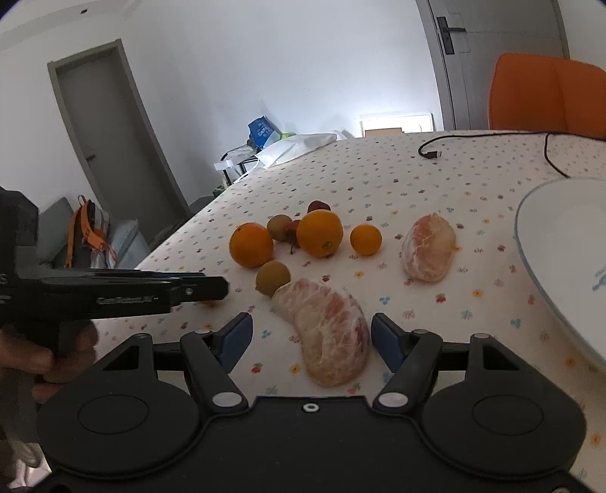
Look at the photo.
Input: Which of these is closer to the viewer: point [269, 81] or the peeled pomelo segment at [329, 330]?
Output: peeled pomelo segment at [329, 330]
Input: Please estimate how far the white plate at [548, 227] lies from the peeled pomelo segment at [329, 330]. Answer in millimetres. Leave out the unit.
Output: 171
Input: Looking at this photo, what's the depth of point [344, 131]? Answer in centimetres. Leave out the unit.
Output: 175.1
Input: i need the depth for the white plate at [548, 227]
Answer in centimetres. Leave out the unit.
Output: 14.9
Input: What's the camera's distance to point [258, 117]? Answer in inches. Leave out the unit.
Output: 76.0
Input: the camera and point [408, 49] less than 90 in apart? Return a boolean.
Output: true
